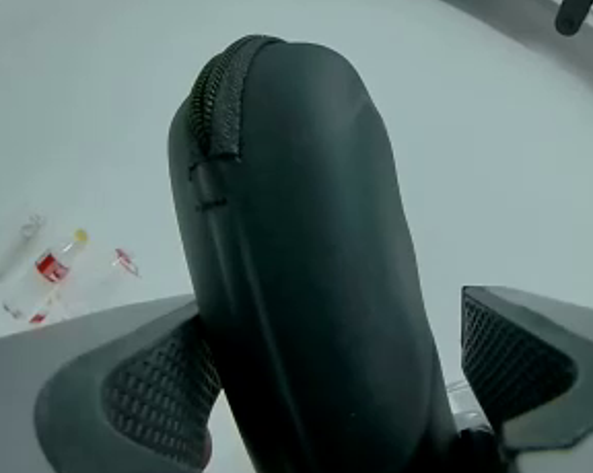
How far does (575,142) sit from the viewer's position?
0.883 m

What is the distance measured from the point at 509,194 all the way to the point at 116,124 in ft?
3.808

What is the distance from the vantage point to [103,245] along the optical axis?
0.690m

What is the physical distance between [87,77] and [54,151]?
0.920ft

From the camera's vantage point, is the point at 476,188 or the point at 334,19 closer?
the point at 476,188

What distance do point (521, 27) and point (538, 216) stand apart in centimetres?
118.9

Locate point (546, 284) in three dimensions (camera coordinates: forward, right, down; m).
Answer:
(0.719, 0.670, 0.177)

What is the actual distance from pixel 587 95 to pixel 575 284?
1029mm

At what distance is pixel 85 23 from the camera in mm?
903

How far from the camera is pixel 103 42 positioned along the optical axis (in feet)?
2.874

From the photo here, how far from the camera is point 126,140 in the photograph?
772 mm

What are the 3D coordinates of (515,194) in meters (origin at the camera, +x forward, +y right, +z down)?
(0.800, 0.658, -0.094)

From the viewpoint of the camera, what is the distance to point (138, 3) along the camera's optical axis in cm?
95.6

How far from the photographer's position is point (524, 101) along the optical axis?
36.54 inches

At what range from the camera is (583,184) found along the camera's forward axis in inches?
32.54

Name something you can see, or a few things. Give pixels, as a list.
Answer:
- case (303,297)

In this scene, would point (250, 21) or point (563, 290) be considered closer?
point (563, 290)

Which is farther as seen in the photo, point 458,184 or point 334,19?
point 334,19
